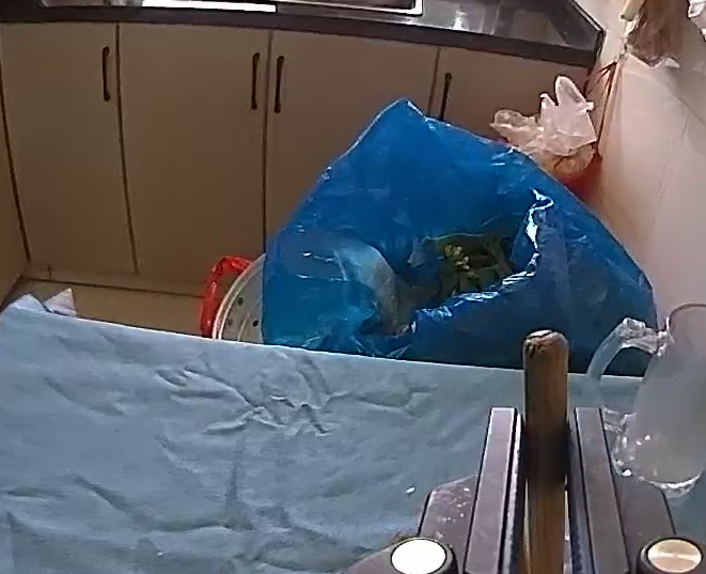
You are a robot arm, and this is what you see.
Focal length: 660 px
Depth to the surface at <579, 133>, please.
1.147 m
I need to know which of the surface at <607, 45> and the surface at <277, 342> is farther from the camera.
the surface at <607, 45>
How far is the surface at <310, 311> from me, looking through this camera?
0.774 m
From the camera, how far is the surface at <27, 230>?
1.705 m
Quick one: depth of the surface at <182, 300>?
1.754 m
What's the distance from my viewpoint to the surface at <240, 393>?
0.561 m
So how far is the surface at <310, 311> from the surface at <240, 393>?
0.228 m
